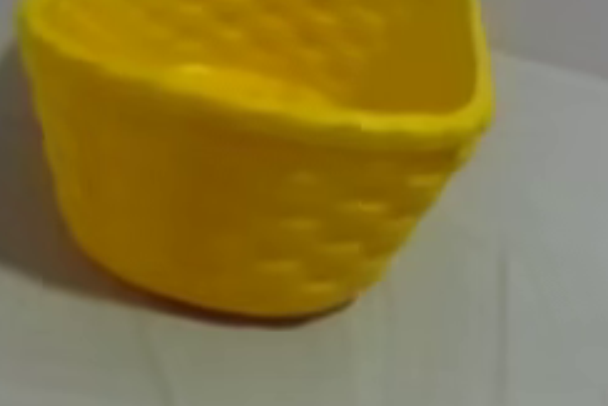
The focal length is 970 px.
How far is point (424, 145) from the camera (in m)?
0.347
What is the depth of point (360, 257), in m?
0.395
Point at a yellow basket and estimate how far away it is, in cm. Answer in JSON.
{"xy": [255, 41], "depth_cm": 54.3}
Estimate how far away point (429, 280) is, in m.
0.470
